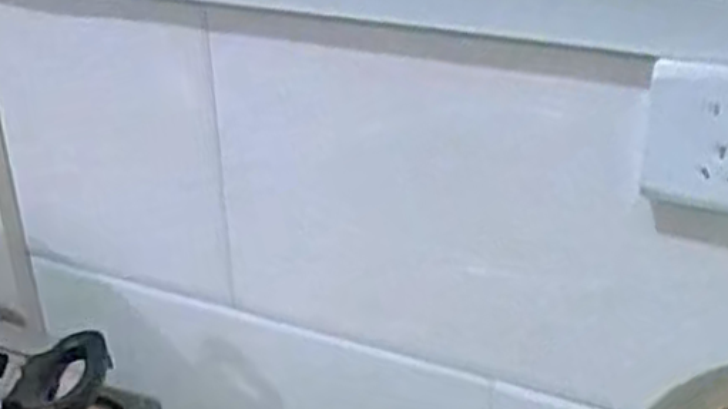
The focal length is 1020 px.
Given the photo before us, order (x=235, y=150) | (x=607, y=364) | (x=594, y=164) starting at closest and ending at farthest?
(x=594, y=164), (x=607, y=364), (x=235, y=150)

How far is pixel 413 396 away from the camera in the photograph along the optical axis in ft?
2.681

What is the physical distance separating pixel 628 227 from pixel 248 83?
0.953 feet

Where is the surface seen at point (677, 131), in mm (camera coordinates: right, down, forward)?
(178, -41, 588)

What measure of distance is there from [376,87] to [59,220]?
0.429m

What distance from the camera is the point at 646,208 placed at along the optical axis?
2.072 ft

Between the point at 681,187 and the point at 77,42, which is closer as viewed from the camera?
the point at 681,187

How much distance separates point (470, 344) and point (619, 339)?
118mm

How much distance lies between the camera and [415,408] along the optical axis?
2.685 ft

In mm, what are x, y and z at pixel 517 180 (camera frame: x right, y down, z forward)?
(102, -16, 682)

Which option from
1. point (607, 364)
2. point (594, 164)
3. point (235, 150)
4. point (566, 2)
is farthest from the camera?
point (235, 150)

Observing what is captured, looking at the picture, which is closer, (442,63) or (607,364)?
(442,63)

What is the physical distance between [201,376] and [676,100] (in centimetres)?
51.9

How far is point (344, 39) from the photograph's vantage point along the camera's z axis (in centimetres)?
66.1

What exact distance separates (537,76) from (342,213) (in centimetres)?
21.2

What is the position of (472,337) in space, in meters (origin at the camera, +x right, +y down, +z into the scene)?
(0.081, 0.100, 0.769)

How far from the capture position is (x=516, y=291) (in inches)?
28.86

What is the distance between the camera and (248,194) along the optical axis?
815mm

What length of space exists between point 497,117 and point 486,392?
0.237 metres

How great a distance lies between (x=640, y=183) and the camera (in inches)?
24.38

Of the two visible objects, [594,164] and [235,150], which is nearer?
[594,164]

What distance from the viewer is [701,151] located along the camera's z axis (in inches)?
23.01

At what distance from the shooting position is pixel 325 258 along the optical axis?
79.9 centimetres
